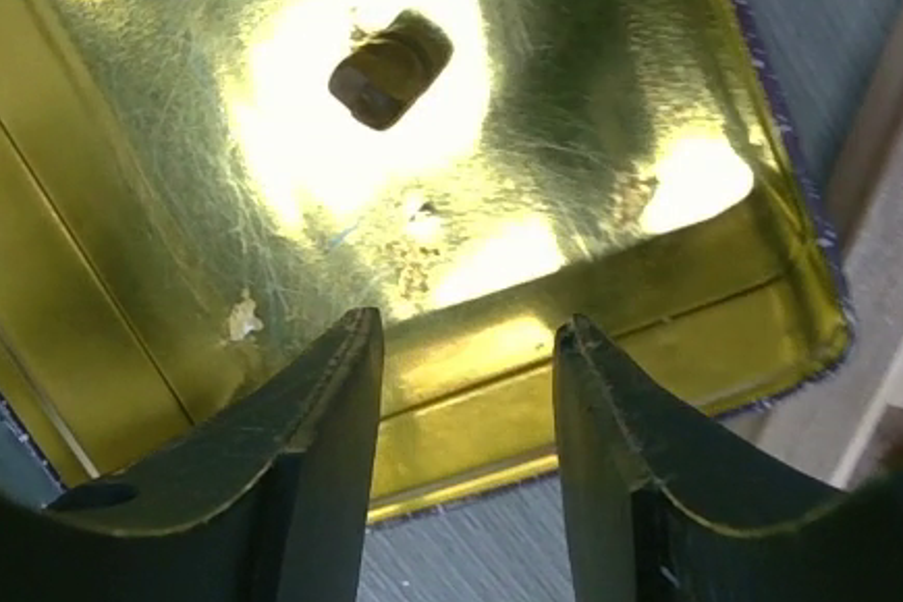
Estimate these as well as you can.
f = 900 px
Question: find the forward offset of the gold tray at (5,185) from the fingertips along the gripper's pointing direction
Answer: 6.2 cm

Question: Side of the gold tray at (5,185) with respect to the end effector: left or right?
Answer: left

